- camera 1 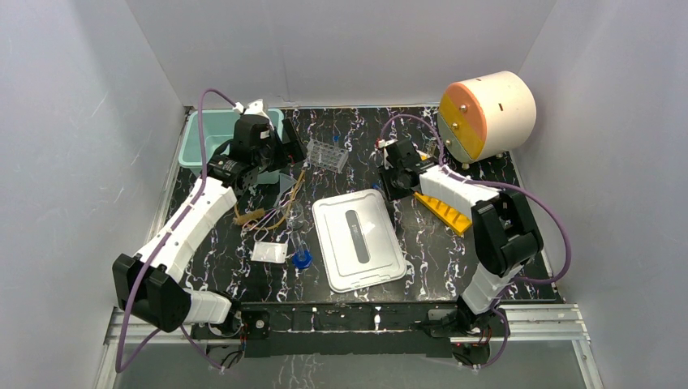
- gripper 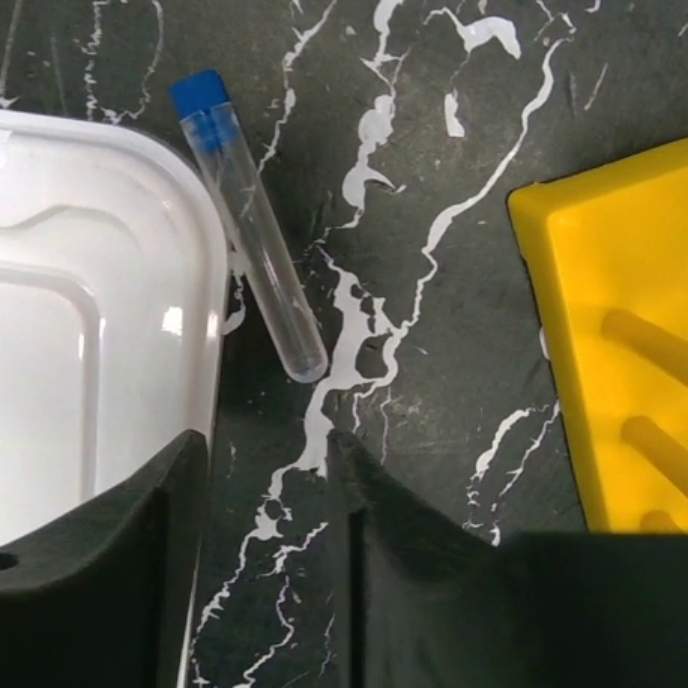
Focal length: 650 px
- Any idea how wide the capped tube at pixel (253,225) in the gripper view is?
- 13 mm.
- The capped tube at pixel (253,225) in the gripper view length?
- 87 mm.
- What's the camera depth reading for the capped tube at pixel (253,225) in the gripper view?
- 176 mm.
